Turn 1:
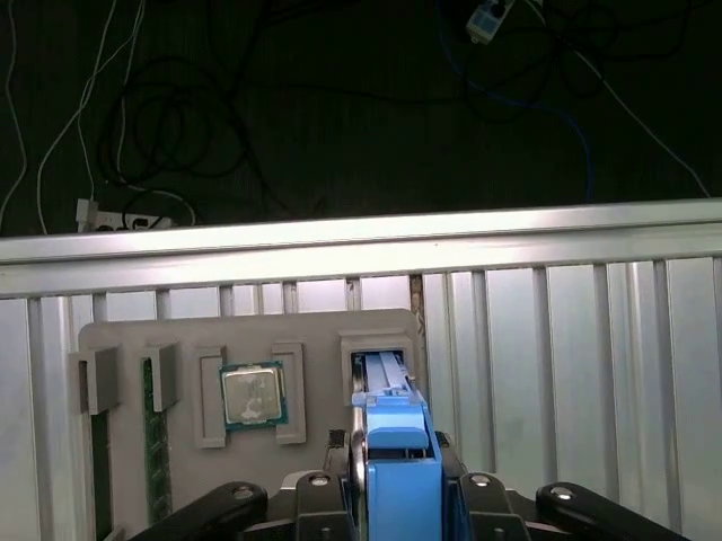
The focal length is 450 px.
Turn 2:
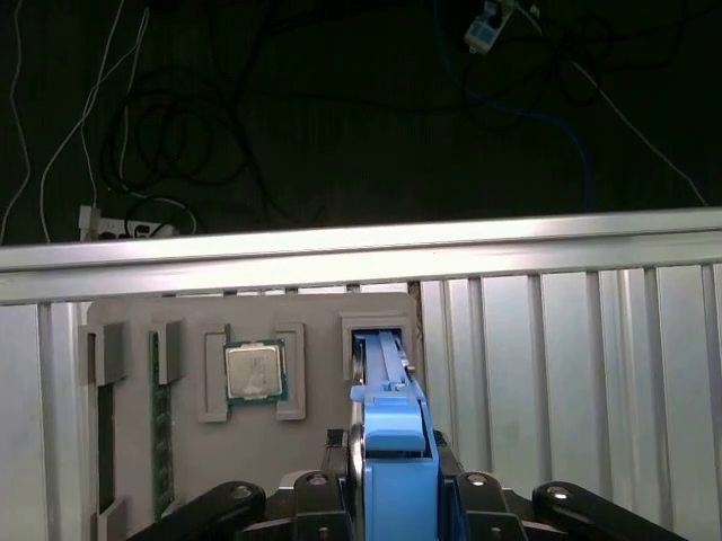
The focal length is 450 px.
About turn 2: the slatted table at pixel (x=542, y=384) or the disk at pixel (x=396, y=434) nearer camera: the disk
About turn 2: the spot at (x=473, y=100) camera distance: 1145 millimeters
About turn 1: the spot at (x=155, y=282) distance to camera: 278 millimeters
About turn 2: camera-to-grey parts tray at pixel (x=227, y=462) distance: 266 millimeters
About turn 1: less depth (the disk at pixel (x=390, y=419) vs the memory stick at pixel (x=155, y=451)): the disk
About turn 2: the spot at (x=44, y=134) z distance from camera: 1118 millimeters
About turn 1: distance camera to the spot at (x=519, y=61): 1129 millimeters
